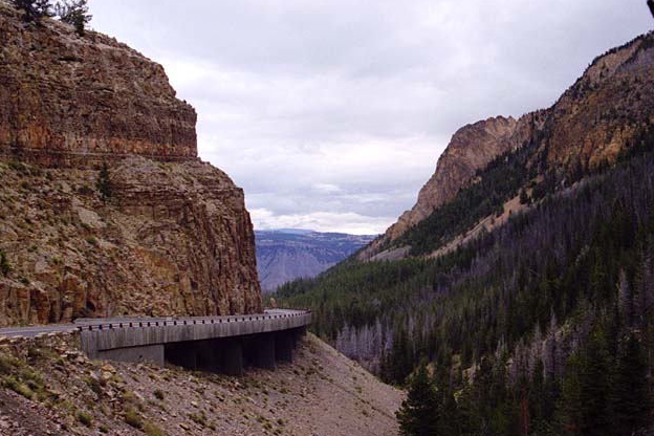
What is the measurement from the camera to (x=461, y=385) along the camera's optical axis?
55070mm

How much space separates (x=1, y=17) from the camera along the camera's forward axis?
3723 cm

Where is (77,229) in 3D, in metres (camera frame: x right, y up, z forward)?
(-15.75, -0.71, 35.16)

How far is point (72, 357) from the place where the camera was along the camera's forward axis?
2154 centimetres

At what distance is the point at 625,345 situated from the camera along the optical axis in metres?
36.7

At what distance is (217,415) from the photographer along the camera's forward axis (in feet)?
86.5

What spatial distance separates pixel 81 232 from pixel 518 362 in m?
47.0

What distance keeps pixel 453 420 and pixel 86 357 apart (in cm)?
1899

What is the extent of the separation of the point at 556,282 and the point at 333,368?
38.2m

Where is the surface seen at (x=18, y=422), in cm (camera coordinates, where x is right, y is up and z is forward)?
(-801, -531, 1421)

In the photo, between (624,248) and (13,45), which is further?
(624,248)

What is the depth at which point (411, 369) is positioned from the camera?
3067 inches

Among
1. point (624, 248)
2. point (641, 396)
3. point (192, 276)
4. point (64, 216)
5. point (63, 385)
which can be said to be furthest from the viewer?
point (624, 248)

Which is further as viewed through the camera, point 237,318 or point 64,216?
point 237,318

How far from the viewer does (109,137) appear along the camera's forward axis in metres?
41.1

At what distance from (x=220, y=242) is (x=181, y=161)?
7507 millimetres

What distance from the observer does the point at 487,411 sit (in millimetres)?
42423

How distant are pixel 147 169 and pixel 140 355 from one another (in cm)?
1790

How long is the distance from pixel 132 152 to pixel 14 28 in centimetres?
1094

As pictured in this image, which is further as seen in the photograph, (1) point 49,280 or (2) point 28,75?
(2) point 28,75

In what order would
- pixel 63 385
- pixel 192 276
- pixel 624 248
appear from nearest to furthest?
pixel 63 385, pixel 192 276, pixel 624 248

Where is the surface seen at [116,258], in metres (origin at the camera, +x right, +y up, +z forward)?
(-13.77, -2.65, 36.52)

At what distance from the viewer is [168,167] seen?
4416cm
